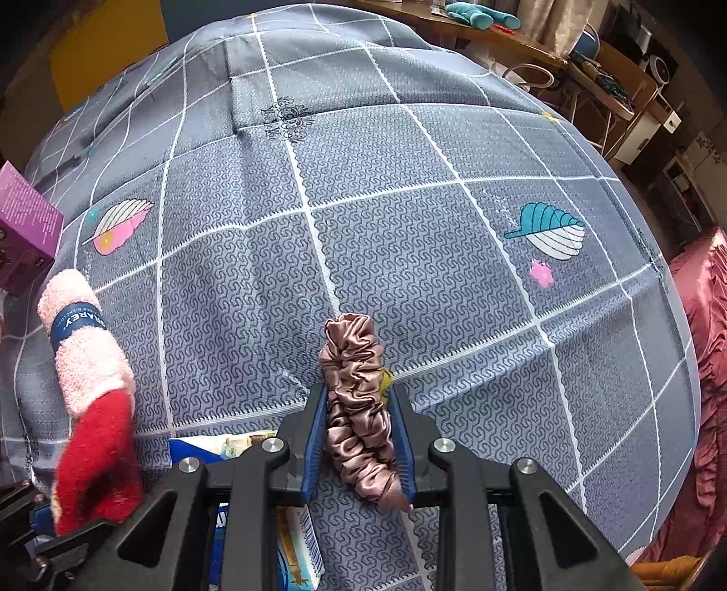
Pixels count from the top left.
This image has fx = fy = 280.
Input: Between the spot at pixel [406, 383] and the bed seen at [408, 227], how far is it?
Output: roughly 3.3 in
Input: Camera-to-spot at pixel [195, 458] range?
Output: roughly 2.5 in
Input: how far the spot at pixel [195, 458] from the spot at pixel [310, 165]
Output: roughly 6.8 in
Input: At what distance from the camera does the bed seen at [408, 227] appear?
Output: roughly 5.9 in
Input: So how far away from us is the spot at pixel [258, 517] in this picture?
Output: roughly 1.9 in
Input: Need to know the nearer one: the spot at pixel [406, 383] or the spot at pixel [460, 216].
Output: the spot at pixel [406, 383]
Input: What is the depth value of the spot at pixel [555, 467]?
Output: roughly 4.2 in
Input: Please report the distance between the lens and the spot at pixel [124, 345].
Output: roughly 4.9 in
